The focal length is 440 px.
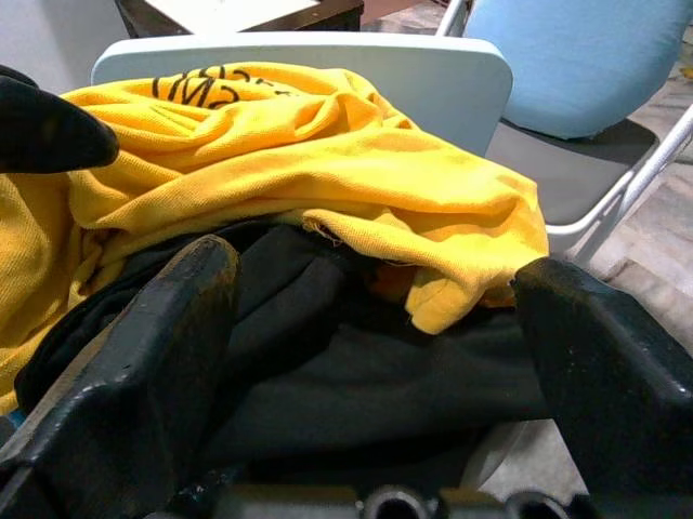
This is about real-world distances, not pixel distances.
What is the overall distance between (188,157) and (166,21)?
82.5 centimetres

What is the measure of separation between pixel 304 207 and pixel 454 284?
0.271 feet

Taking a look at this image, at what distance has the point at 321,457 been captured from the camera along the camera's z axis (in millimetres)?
210

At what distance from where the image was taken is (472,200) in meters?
0.248

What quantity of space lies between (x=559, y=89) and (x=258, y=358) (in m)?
0.661

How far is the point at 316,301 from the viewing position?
18.9 cm

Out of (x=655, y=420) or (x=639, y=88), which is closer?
(x=655, y=420)

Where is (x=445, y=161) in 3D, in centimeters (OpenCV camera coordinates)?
(6.1, -6.0, 26.8)

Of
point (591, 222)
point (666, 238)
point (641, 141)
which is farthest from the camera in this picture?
point (666, 238)

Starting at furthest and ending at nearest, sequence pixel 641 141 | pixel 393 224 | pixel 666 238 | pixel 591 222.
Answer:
1. pixel 666 238
2. pixel 641 141
3. pixel 591 222
4. pixel 393 224

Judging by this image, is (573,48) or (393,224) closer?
(393,224)

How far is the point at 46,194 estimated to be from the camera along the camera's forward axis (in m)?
0.191

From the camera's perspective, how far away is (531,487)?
77.1 centimetres

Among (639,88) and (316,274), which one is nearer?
(316,274)

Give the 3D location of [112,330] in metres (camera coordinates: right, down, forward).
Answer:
(-0.035, 0.011, 0.065)

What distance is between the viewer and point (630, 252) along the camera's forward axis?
3.564ft

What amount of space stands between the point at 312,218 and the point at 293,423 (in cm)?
9.2

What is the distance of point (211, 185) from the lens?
0.675ft

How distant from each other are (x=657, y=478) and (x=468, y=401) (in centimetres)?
13.1

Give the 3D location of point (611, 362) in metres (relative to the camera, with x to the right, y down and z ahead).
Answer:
(0.042, 0.016, 0.069)

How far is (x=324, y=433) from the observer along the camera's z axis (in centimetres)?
17.5

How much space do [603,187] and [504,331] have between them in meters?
0.533

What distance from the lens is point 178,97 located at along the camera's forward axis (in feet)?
0.804
